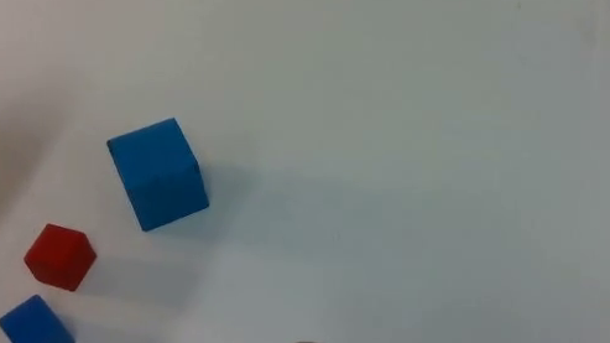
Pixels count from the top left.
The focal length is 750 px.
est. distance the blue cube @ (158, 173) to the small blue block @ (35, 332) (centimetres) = 12
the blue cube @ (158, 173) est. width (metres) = 0.05
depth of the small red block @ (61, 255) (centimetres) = 49
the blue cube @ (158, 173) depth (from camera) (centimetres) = 50
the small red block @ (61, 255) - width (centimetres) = 4
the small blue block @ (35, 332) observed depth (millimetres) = 458
